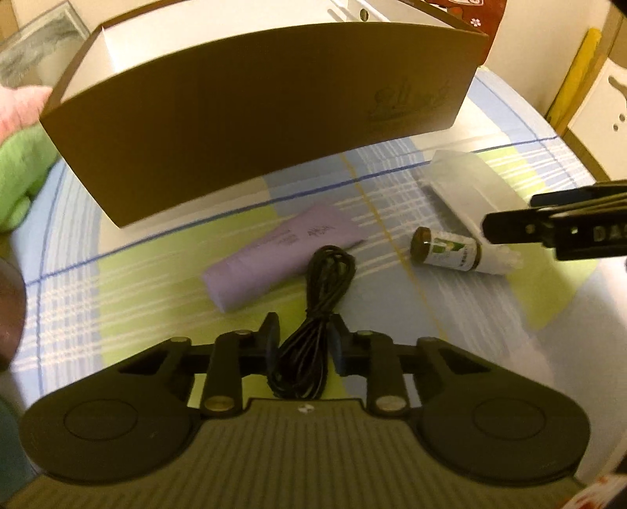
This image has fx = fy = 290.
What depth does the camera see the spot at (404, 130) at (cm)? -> 24.3
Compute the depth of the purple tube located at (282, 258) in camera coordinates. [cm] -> 17.0
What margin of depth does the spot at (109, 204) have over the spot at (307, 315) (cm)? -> 2.3
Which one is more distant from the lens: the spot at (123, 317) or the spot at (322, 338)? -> spot at (123, 317)
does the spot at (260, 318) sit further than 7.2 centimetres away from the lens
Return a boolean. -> true
